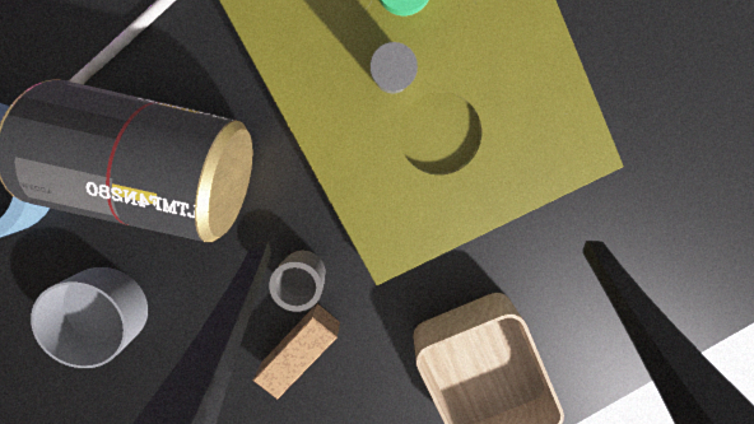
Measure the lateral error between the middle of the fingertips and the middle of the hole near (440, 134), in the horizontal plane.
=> 3.1 cm.
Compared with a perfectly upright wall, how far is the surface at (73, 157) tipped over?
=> 83 deg.
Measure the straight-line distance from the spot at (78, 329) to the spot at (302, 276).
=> 17.0 cm.
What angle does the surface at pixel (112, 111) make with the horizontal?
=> 54 deg.
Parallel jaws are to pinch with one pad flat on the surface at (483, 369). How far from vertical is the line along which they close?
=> 0 deg.
